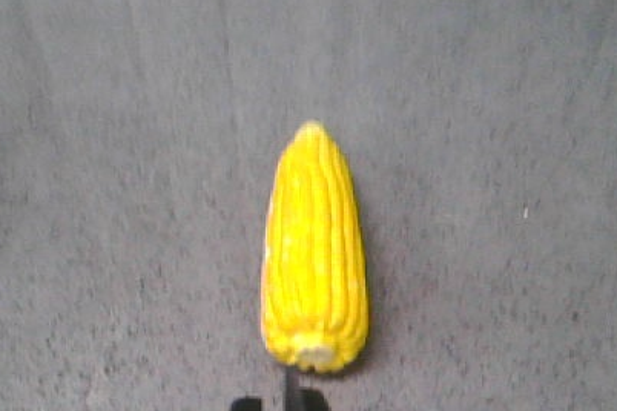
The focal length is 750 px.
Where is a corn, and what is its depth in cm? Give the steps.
Pixel: (312, 278)
Opposite edges: (266, 246), (361, 246)
Size in the image = 361 − 266 = 95 px
Actual size ≈ 4.8 cm
Distance = focal length × actual size / size in the image = 750 × 4.8 / 95 = 37.9 cm
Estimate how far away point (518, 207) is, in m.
0.449
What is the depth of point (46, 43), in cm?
61.6
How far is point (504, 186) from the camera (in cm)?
46.4
